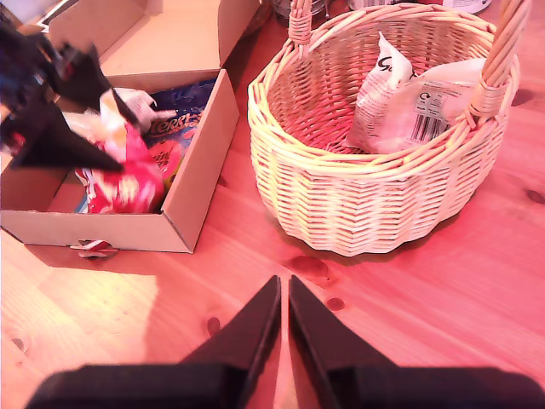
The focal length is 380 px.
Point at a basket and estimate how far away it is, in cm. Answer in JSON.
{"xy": [341, 197], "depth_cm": 25.5}
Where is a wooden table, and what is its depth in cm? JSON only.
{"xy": [409, 307], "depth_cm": 29.6}
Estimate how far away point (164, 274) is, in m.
0.35
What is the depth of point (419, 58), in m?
0.36
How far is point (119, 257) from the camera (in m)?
0.37
